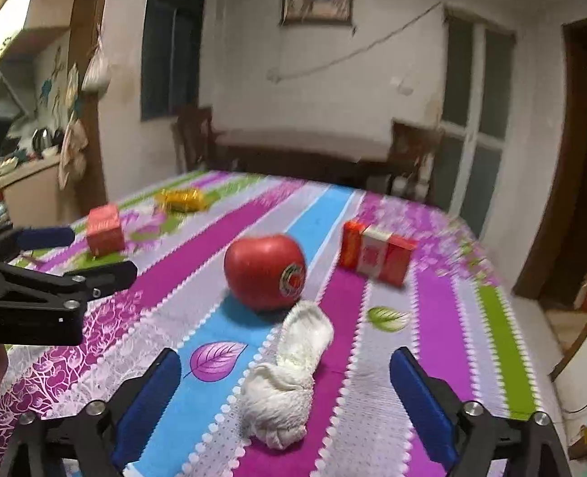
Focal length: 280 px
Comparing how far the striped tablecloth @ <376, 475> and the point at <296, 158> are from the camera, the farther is the point at <296, 158>.
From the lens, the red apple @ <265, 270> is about 22.4 centimetres away.
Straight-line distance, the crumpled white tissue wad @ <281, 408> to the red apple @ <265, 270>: 11.3 centimetres.
